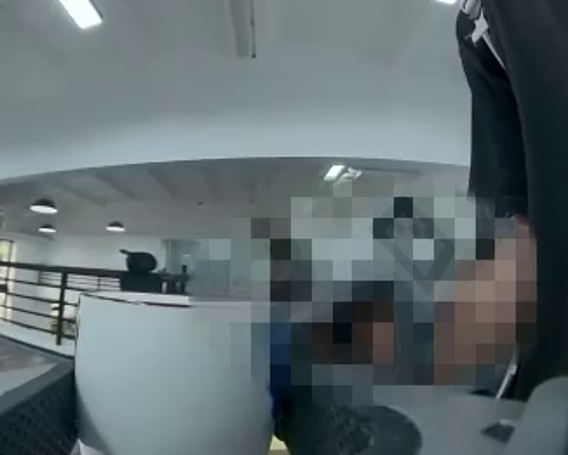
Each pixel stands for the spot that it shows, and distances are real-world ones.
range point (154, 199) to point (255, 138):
2.93 metres
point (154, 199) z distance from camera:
4.58 metres
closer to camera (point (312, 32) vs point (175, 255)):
Point (312, 32)
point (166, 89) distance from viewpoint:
2.62 metres
